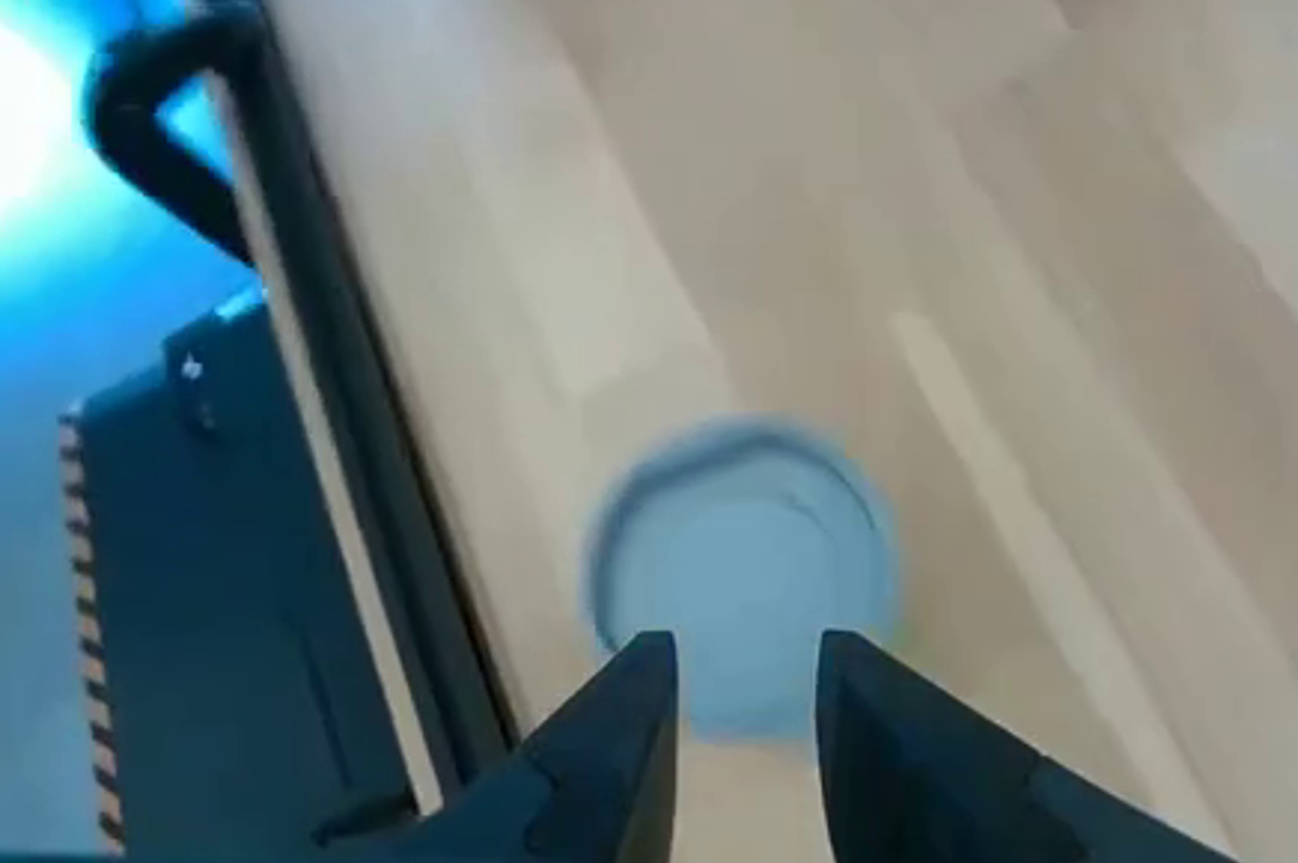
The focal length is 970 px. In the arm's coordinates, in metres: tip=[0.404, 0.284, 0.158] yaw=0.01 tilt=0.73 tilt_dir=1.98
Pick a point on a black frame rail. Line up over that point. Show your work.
Black frame rail: pixel (334, 406)
Spot straight below the gripper: (892, 753)
Gap right in the picture ~ -0.161 m
Gap up in the picture ~ 0.109 m
Picture right, in the arm's axes = (cos(yaw), sin(yaw)) = (cos(0.01), sin(0.01)) = (1.000, 0.010)
Picture up, in the arm's axes = (-sin(yaw), cos(yaw)) = (-0.010, 1.000)
Move = gap right * picture right + gap up * picture up = -0.161 * (1.000, 0.010) + 0.109 * (-0.010, 1.000) = (-0.162, 0.107) m
Goal = tip + move = (0.404, 0.284) + (-0.162, 0.107) = (0.242, 0.391) m
Distance to move = sqrt((-0.162)**2 + 0.107**2) = 0.194 m
Already lined up (within 0.02 m)? 0.194 >= 0.02, so no
